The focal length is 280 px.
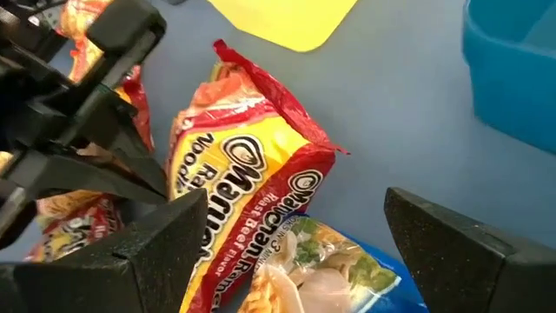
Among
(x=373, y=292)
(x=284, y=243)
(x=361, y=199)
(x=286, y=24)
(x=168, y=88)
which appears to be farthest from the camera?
(x=168, y=88)

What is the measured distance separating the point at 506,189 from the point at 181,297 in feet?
0.469

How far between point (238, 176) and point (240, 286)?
6.1cm

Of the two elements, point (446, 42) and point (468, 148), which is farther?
point (446, 42)

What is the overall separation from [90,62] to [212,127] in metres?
0.231

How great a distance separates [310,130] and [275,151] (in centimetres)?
2.0

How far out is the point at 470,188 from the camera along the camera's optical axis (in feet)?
0.444

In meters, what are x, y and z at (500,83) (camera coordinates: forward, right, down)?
(0.108, 0.086, -0.027)

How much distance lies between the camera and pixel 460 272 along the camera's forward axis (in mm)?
71

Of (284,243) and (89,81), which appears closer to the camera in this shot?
(284,243)

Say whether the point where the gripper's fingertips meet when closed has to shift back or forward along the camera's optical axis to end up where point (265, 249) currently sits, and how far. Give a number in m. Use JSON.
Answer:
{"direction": "forward", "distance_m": 0.024}

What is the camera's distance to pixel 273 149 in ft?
0.425

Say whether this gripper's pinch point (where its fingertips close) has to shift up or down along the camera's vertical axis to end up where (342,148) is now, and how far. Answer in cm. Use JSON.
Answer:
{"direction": "up", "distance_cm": 2.3}

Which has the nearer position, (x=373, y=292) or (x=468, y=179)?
(x=373, y=292)

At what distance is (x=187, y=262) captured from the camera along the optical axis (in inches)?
3.50

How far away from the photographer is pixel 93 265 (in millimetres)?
50

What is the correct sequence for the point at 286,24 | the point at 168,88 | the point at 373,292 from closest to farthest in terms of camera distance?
the point at 373,292, the point at 286,24, the point at 168,88

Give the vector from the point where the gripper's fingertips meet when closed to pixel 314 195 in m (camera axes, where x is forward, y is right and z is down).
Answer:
(0.060, 0.011, 0.005)

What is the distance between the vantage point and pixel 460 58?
162 millimetres

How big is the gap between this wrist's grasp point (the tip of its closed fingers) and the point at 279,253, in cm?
3.4

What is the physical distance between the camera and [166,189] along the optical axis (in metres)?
0.197

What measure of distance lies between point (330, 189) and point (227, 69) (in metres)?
0.092

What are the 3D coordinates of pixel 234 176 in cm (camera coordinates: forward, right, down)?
(13.5, -2.1, 1.0)

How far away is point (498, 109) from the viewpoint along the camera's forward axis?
12.4 centimetres

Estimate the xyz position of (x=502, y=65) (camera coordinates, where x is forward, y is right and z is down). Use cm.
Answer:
(9.9, 7.9, -3.1)

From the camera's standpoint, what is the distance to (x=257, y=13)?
8.53 inches

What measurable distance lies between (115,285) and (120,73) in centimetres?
16.5
